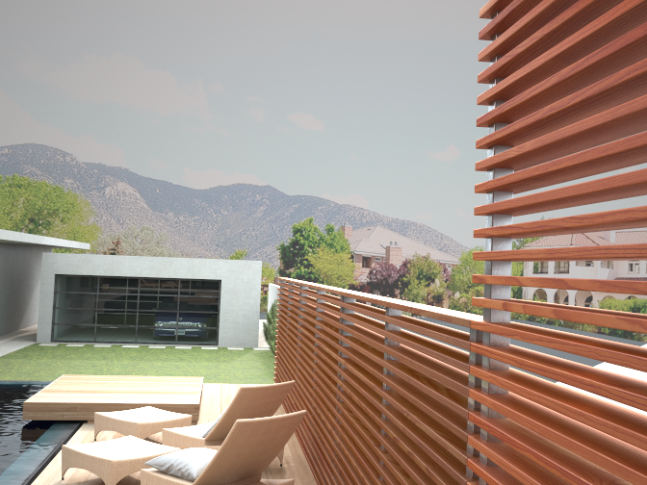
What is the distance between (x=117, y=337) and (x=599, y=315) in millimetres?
26363

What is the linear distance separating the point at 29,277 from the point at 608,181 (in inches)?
1277

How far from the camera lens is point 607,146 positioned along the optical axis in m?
2.10

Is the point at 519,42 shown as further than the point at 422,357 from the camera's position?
No

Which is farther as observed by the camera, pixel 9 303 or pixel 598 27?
pixel 9 303

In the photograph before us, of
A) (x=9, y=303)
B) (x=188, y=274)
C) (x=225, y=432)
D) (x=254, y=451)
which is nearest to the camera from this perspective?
(x=254, y=451)

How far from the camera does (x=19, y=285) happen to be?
30.9 metres

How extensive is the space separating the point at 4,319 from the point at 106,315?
4125 millimetres

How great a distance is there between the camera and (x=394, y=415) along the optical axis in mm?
4622

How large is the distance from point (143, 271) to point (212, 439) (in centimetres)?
1980

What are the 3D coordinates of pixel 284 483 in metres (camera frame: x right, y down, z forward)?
(-0.29, 1.83, 6.58)

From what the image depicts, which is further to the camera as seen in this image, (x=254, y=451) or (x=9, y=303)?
(x=9, y=303)

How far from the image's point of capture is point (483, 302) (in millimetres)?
3067

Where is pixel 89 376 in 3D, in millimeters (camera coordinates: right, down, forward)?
(-3353, 1917, 12503)

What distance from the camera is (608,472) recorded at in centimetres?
227

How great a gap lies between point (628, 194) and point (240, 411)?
6234mm

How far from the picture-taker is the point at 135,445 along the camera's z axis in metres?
7.82

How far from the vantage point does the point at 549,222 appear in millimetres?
2469

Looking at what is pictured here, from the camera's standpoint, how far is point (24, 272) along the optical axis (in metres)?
31.5

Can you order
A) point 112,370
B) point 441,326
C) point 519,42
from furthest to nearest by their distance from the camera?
point 112,370 → point 441,326 → point 519,42

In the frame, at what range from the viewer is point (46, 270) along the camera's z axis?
27.0m

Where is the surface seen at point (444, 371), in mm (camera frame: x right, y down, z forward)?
(529, 564, 3726)

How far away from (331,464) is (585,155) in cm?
507
